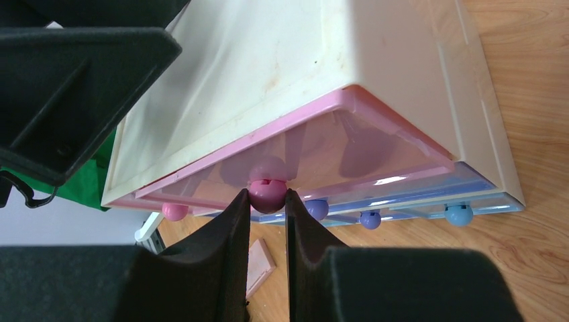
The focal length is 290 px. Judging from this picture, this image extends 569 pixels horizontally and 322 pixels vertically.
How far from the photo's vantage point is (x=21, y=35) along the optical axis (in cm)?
10.6

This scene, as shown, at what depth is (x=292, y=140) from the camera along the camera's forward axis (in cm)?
9.0

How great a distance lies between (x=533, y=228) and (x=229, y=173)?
238 millimetres

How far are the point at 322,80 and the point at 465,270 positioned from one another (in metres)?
0.055

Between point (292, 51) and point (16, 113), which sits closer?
point (292, 51)

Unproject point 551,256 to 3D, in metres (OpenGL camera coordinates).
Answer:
(0.194, -0.070, -0.207)

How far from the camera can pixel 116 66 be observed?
0.397 feet

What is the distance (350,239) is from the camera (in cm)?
32.9

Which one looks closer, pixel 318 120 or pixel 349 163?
pixel 318 120

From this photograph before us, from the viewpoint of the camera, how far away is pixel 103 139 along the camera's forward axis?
0.133 meters

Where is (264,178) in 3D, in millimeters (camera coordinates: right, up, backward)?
(-8, -9, -134)

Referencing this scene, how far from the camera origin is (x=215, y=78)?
0.126 metres

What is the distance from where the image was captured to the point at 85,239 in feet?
2.442

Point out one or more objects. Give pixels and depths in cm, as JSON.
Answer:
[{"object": "top pink drawer", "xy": [349, 143], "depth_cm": 9.5}]

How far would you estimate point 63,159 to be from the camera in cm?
13.0

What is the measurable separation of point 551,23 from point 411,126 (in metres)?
0.262

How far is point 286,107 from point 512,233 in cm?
24.1

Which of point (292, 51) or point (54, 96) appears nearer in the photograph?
point (292, 51)
